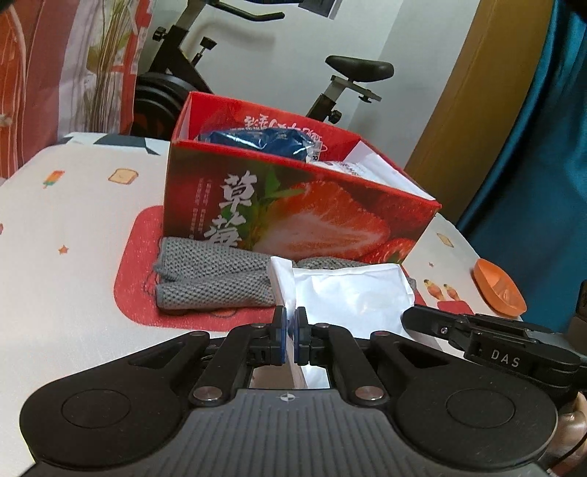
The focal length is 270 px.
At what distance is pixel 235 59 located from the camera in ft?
3.116

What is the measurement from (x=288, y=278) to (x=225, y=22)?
1.189 meters

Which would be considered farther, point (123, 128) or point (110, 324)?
point (123, 128)

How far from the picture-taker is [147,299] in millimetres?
219

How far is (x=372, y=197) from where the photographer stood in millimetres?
263

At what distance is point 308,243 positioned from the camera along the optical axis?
0.283 metres

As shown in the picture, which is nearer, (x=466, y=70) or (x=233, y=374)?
(x=233, y=374)

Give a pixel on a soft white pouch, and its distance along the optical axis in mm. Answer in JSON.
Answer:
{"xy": [352, 297], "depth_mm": 194}

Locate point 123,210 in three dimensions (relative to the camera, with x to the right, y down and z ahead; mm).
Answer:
(-203, -46, 292)

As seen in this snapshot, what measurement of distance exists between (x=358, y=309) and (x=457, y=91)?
0.769m

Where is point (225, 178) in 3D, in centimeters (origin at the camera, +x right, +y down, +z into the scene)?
(-5.0, -5.5, 21.2)

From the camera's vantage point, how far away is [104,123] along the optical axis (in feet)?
1.737

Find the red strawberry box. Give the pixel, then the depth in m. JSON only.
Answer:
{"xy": [294, 217], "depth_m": 0.255}

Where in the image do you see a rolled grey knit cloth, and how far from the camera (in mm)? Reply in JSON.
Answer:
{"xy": [213, 283], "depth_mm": 223}

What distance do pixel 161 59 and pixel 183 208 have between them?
813 millimetres

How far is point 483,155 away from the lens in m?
0.727

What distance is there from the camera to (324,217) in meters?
0.265

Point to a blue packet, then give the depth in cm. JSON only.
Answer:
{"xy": [257, 139], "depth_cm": 30.4}

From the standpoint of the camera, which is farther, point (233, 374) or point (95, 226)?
point (95, 226)

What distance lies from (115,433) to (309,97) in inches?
51.15

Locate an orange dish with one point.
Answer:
(499,288)

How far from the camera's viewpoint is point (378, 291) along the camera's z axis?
205 mm
